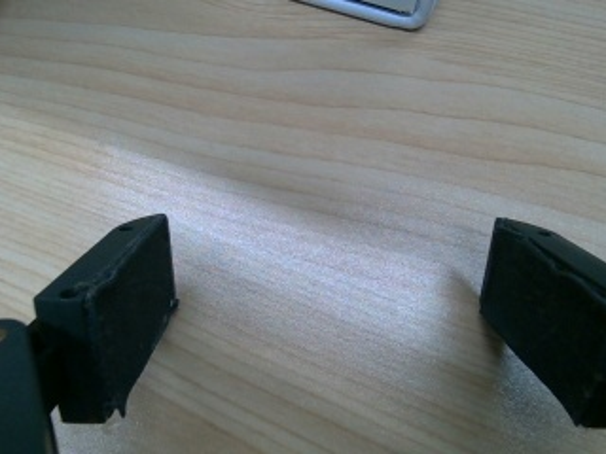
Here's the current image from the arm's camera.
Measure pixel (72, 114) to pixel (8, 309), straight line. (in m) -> 0.064 metres
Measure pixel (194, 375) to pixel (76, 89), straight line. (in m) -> 0.102 metres
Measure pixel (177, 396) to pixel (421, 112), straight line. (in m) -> 0.109 metres
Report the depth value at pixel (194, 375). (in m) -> 0.095 metres
